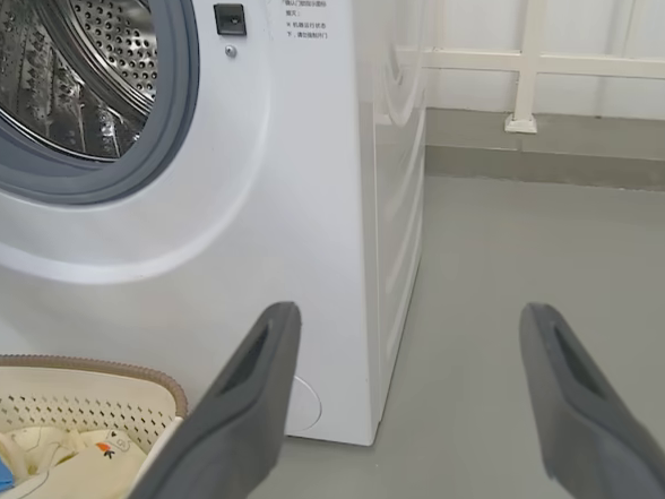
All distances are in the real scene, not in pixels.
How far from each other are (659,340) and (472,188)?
0.504 metres

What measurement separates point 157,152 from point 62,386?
0.281 meters

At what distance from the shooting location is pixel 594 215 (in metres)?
1.022

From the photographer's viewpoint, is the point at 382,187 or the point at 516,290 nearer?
the point at 382,187

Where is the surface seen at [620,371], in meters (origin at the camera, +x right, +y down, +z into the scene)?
(0.363, 0.155, 0.688)

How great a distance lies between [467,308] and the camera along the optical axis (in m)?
0.811

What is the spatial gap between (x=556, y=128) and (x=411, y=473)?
0.888 metres

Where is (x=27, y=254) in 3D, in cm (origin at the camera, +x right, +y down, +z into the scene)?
(-29.5, 0.3, 57.7)

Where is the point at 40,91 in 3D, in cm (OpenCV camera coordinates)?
(-31.0, -16.9, 62.2)

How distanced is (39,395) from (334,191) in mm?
396

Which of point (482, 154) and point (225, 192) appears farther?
point (482, 154)

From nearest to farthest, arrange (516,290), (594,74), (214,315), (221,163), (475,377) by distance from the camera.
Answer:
(221,163)
(214,315)
(475,377)
(516,290)
(594,74)

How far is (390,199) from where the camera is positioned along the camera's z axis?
1.807 ft

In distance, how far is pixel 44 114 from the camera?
60.7cm

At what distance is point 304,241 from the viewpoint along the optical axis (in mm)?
465

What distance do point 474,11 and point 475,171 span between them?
32.7cm

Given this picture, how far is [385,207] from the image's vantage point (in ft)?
1.763

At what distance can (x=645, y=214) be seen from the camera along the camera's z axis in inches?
40.13

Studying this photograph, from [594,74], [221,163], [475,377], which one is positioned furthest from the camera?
[594,74]

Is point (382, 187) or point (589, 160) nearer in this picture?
point (382, 187)

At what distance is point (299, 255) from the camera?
0.474 metres

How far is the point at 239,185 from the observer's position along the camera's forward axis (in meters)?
0.465

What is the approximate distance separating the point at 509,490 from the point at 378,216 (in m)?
0.313
